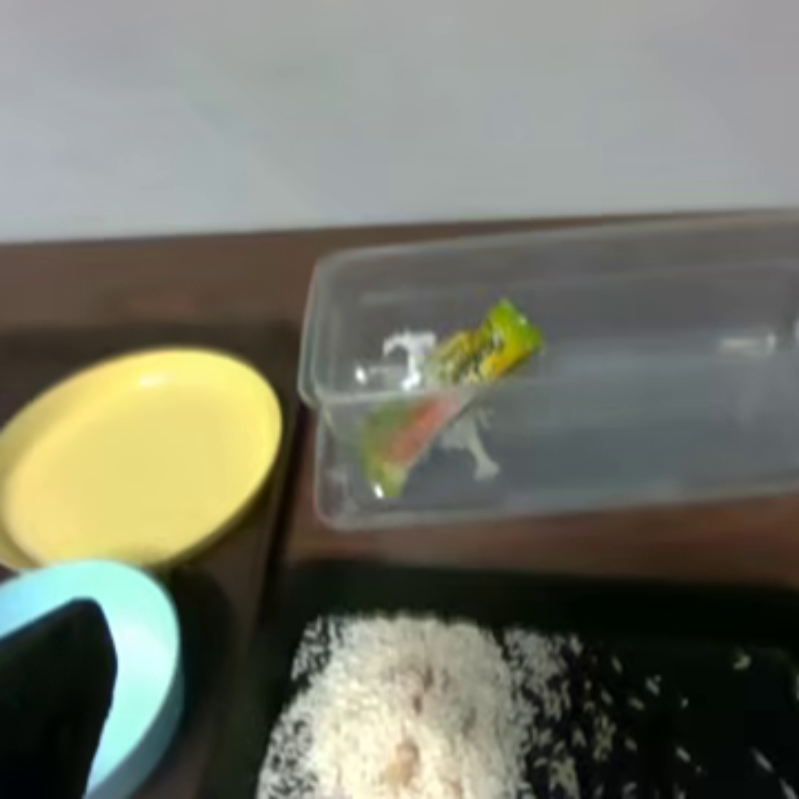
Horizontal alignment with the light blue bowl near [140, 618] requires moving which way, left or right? From what I can see, left.
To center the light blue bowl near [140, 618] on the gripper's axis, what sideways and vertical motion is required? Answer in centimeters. It's 15.4 centimetres to the left and 17.3 centimetres down.
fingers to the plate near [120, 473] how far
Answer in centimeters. Close to 41.2 centimetres.
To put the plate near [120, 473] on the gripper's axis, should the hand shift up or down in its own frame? For pointing at the plate near [120, 473], the required vertical shift in the end effector's frame is down.
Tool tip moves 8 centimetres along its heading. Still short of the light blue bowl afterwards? yes
